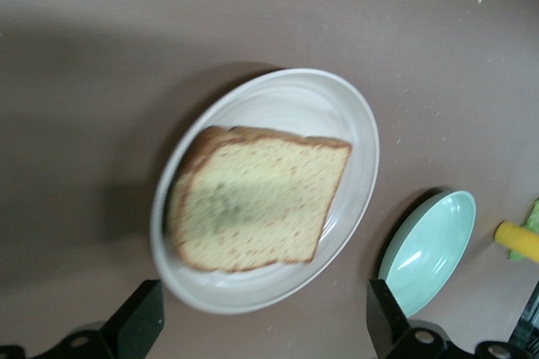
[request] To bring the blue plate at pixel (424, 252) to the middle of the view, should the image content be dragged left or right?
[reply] Left
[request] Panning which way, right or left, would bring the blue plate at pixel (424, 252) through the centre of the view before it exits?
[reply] Right
